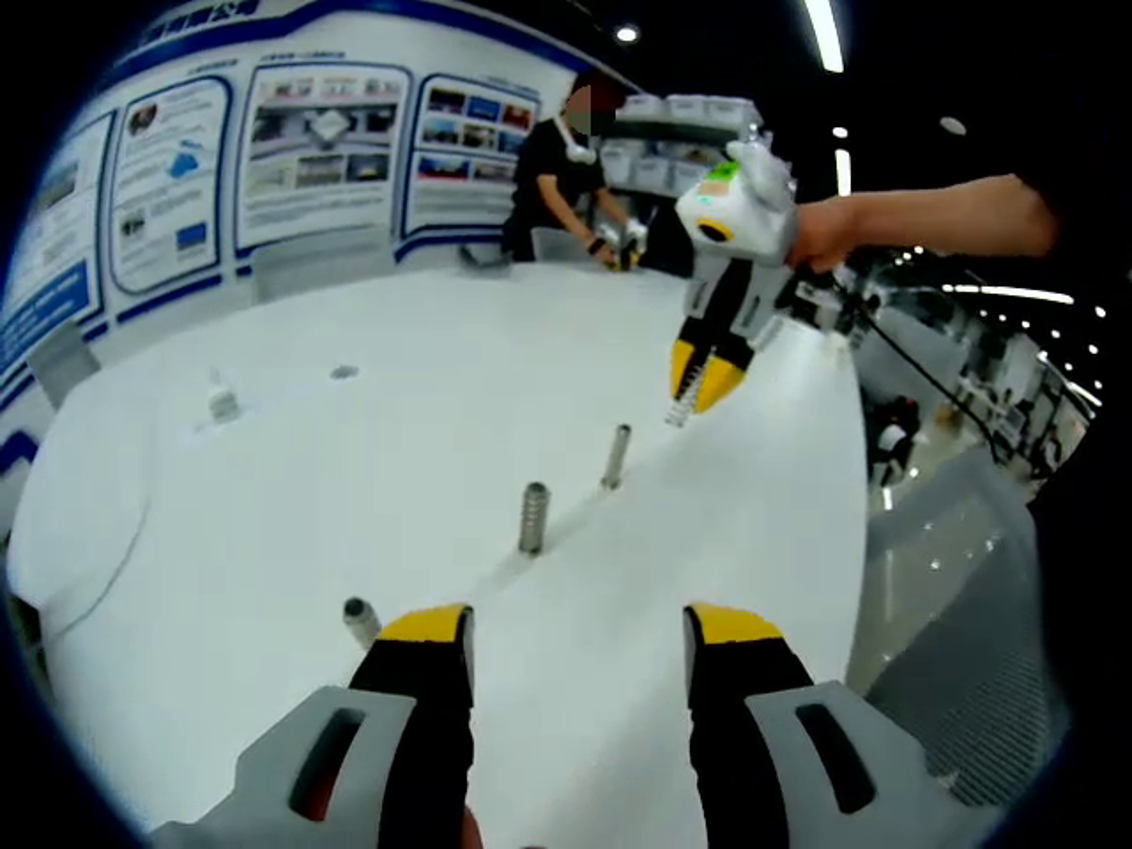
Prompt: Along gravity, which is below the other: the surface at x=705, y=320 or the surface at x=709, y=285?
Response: surface at x=705, y=320

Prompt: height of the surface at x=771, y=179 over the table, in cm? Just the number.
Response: 26.0

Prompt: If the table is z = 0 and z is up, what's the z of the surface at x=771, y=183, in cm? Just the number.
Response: 25.7

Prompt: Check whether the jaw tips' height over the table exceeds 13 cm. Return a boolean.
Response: False.

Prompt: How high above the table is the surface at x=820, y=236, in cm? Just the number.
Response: 24.3

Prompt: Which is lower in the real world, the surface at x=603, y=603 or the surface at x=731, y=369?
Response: surface at x=603, y=603

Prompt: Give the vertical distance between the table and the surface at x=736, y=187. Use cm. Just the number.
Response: 24.8

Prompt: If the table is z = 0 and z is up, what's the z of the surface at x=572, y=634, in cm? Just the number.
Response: 0.0

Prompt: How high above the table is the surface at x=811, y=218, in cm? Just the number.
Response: 25.4

